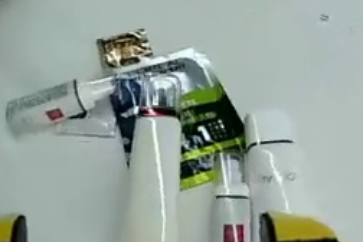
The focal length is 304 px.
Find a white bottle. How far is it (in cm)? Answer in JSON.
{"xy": [150, 188], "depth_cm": 21.1}
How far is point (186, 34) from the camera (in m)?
0.382
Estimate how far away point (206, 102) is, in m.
0.301
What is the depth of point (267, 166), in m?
0.219
